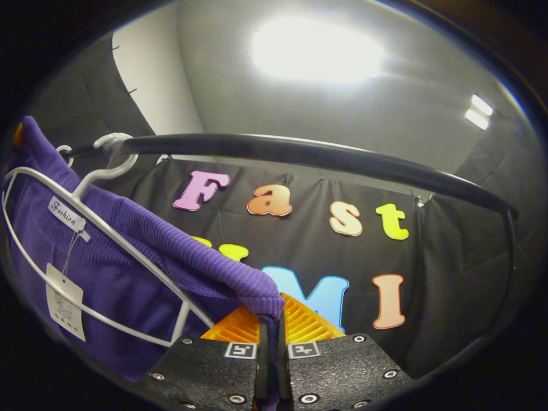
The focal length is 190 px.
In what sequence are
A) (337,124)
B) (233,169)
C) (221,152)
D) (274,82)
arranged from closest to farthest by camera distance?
(221,152)
(233,169)
(274,82)
(337,124)

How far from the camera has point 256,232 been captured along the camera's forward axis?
2.538 feet

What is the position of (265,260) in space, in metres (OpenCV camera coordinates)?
(-0.034, 0.239, 0.673)

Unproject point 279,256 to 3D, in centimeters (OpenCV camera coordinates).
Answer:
(2.1, 22.5, 68.8)

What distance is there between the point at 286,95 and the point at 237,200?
1.347 meters

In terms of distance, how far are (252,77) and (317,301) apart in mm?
1955

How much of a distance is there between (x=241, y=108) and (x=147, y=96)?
1.034 m

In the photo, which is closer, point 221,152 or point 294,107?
point 221,152

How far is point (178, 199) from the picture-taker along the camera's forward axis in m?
0.896

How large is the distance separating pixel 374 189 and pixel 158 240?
113.9cm

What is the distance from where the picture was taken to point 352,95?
1288mm

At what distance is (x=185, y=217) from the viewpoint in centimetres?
82.3

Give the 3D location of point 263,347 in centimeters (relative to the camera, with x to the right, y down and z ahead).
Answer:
(-0.5, 7.7, 6.2)

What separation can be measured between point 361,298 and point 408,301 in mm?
246

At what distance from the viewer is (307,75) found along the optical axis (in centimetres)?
121.3

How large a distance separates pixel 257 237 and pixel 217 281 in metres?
0.650

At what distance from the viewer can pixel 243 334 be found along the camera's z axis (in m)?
0.075

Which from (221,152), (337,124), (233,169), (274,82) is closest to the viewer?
(221,152)

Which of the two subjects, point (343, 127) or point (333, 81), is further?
point (343, 127)

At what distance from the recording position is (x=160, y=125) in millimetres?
1332

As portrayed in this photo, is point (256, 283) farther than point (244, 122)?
No

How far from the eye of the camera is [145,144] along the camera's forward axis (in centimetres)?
11.4

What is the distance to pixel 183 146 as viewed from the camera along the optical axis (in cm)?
10.7
